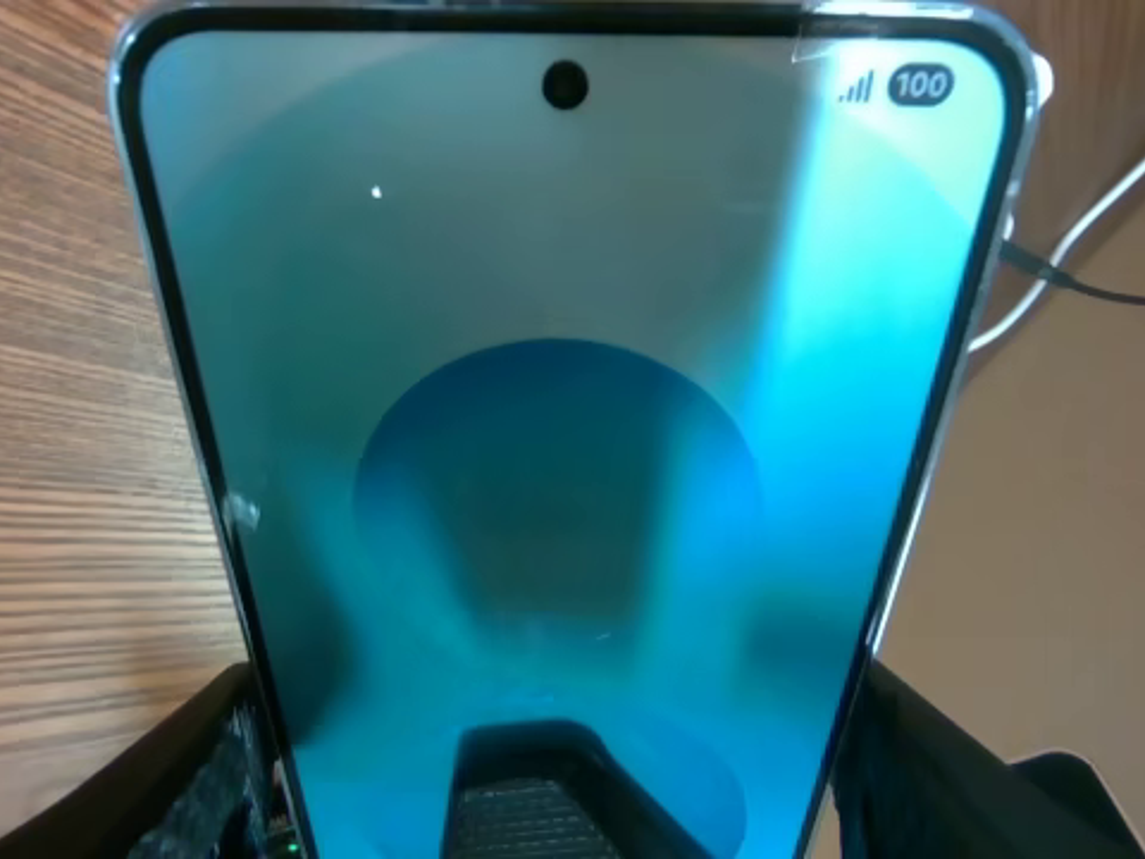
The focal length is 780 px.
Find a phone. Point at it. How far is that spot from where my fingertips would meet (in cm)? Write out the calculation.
Where the fingertips would meet: pixel (547, 705), depth ≈ 9.5 cm
Phone: pixel (571, 242), depth ≈ 6.7 cm
Forward = object depth - fingertip depth = 6.7 - 9.5 = -2.8 cm
Right of the fingertips ≈ 0.2 cm
Down from the fingertips ≈ -5.0 cm
Total distance = sqrt(forward^2 + right^2 + down^2) = sqrt((-2.8)^2 + 0.2^2 + (-5.0)^2) = 5.7 cm
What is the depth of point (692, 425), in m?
0.074
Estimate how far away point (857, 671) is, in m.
0.086
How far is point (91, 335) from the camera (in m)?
0.200
